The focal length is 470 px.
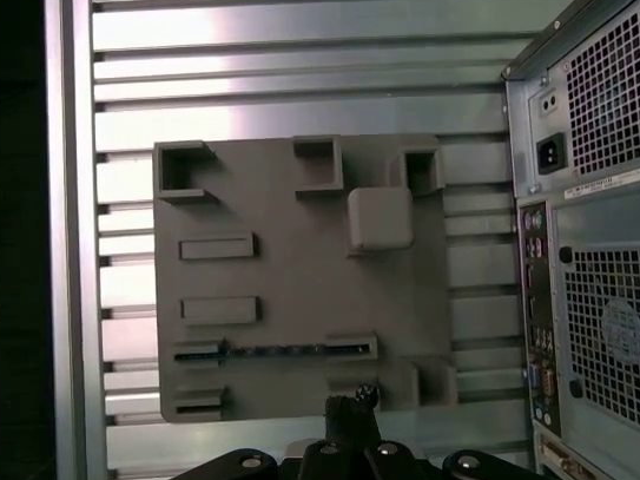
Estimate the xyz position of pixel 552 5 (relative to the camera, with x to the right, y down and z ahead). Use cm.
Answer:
(18.6, -18.8, 36.7)

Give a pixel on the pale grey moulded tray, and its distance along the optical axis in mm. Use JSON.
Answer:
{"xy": [288, 277], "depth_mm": 348}

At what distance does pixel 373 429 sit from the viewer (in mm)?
135

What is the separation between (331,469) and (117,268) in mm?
300

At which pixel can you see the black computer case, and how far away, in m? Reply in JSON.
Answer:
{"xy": [605, 182], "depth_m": 0.243}

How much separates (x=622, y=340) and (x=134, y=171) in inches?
13.28

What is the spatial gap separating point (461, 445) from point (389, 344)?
9.5 centimetres

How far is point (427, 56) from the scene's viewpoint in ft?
1.194

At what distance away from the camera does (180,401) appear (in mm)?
322

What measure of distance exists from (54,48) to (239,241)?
0.212 metres

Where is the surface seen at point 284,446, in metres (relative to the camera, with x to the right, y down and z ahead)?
(-0.026, 0.154, 0.349)

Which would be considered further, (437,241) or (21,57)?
(21,57)

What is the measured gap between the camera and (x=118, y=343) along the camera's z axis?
0.351m

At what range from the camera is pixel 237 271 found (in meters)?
0.347

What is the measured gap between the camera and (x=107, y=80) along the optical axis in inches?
14.19

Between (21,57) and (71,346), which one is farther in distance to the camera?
(21,57)

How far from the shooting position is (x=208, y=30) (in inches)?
14.25

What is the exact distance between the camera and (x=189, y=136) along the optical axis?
0.358 m

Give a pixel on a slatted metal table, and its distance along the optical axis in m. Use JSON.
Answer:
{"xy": [299, 77], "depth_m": 0.362}

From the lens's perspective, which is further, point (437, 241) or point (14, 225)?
point (14, 225)
